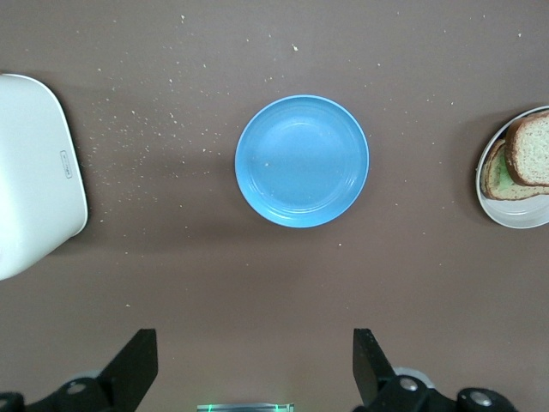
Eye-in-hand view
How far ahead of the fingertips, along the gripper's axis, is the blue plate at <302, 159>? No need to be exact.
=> In the gripper's forward direction, the gap from the tips to the blue plate at <302, 159> measures 35 cm.
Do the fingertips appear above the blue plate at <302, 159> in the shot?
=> No.
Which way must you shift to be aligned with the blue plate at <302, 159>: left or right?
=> Aligning the TCP with the blue plate at <302, 159> requires a shift to the right.
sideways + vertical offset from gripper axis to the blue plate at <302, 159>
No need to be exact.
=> To center the blue plate at <302, 159> on the tool axis, the gripper moves 5 cm right and 11 cm up.
